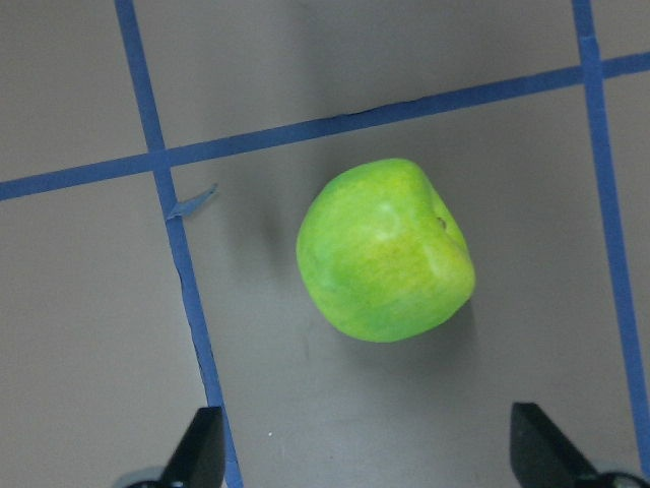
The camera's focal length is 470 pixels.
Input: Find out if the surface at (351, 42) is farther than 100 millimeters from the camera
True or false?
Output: true
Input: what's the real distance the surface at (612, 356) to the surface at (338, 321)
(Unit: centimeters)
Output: ~16.8 centimeters
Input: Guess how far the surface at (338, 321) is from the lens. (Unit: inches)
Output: ~8.2 inches
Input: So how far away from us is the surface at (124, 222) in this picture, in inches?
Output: ~10.3 inches
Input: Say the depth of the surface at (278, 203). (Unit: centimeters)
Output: ~25.8 centimeters
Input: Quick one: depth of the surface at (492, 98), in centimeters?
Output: ~24.9 centimeters
